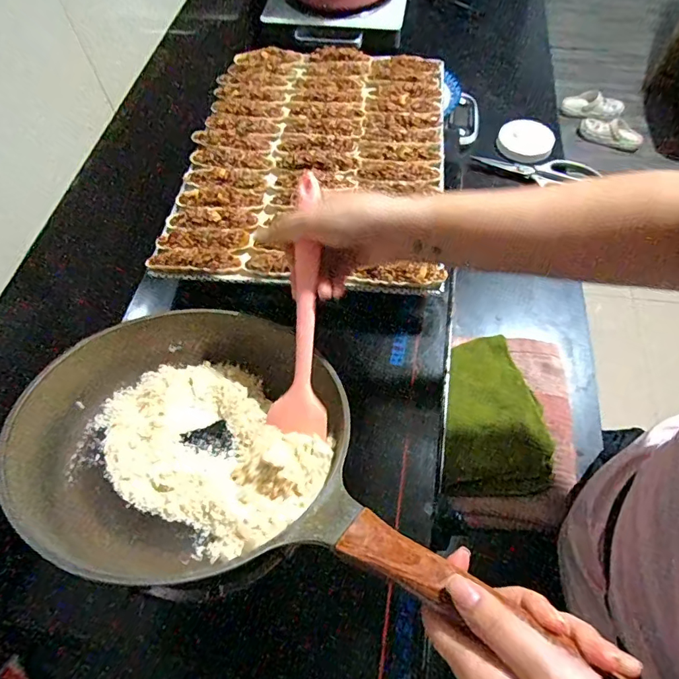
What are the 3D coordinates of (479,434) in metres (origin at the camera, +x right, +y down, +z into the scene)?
(0.158, 0.107, 0.521)

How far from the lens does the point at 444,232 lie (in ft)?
1.167

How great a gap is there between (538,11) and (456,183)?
0.700 m

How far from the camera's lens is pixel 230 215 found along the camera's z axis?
539 millimetres

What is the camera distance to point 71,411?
39.1cm

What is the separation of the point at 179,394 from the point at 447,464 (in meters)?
0.292

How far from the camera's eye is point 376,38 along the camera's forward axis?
937 mm

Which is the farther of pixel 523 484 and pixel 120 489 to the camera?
pixel 523 484

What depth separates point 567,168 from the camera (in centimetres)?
74.5

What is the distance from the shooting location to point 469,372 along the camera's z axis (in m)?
0.563

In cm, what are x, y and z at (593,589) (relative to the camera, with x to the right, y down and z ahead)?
(19.6, 19.3, 35.8)

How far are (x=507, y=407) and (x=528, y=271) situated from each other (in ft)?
0.687

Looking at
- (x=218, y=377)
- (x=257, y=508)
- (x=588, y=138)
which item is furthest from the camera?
(x=588, y=138)

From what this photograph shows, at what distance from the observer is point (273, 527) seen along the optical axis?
0.325m

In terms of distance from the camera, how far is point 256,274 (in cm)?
49.3

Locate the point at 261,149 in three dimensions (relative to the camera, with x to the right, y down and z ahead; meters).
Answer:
(-0.101, -0.247, 0.605)

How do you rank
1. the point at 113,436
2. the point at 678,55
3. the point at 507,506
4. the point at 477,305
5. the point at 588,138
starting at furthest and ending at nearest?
1. the point at 588,138
2. the point at 678,55
3. the point at 477,305
4. the point at 507,506
5. the point at 113,436

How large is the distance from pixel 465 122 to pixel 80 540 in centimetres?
81.9

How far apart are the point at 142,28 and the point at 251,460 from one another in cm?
118.7

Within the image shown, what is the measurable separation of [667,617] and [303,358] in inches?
11.03

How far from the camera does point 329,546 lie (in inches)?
11.17

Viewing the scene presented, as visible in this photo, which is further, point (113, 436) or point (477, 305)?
point (477, 305)
